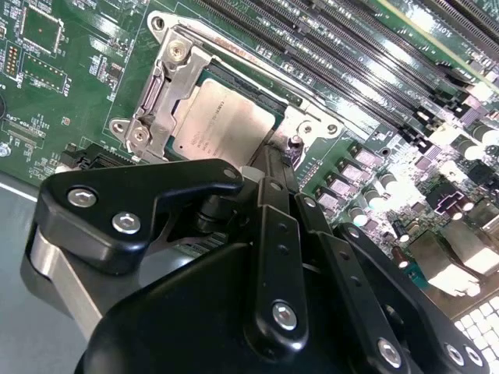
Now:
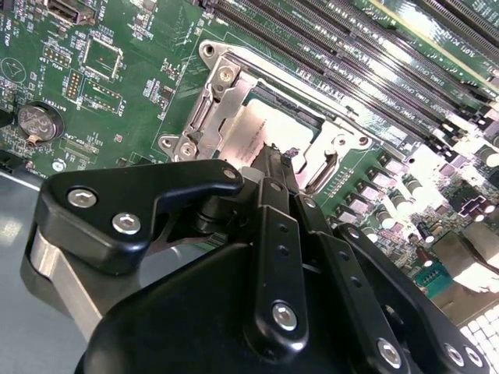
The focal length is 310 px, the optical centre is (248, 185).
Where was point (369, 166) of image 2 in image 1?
[340, 157]
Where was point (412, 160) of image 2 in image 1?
[385, 152]
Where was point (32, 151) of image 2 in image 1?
out of view
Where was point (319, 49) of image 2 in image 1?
[280, 24]
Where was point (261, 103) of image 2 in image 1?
[217, 83]
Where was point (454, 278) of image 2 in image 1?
[430, 281]
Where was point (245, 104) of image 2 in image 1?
[199, 85]
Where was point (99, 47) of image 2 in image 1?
[36, 16]
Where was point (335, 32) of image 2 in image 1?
[298, 4]
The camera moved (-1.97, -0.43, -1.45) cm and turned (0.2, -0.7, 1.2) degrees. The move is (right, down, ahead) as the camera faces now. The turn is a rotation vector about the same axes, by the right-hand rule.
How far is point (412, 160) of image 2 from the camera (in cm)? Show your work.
Same point in image 1: (385, 152)
Lens distortion: small
Corrected for the turn = (385, 152) rotated by (-0.2, 0.7, -1.2) degrees = (389, 150)
Shift in x = 389 − 412 = -23 px
Pixels from centre = 389 − 248 = 141 px
Depth = (focal length × move right − pixels from centre × move ahead) / shift = (310 × (-1.97) − 141 × (-1.45)) / (-23) = (-610.7 − (-204.45)) / (-23) = -406.25 / (-23) = 17.7 cm
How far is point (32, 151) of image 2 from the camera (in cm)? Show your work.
Same point in image 1: out of view, so can't triangulate
Estimated depth ≈ 18.2 cm
